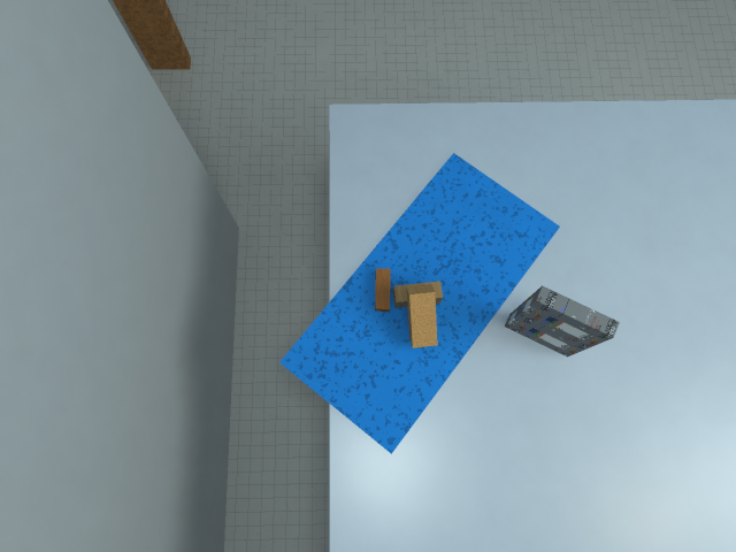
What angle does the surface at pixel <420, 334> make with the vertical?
53 deg

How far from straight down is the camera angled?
16 deg

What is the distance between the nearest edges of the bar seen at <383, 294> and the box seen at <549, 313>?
21.6 cm

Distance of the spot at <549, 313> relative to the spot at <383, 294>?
30.6 cm

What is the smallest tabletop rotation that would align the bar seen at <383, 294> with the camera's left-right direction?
89 deg

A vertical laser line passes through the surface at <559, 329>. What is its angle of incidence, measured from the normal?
90 deg

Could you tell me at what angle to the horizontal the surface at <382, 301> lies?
1 deg

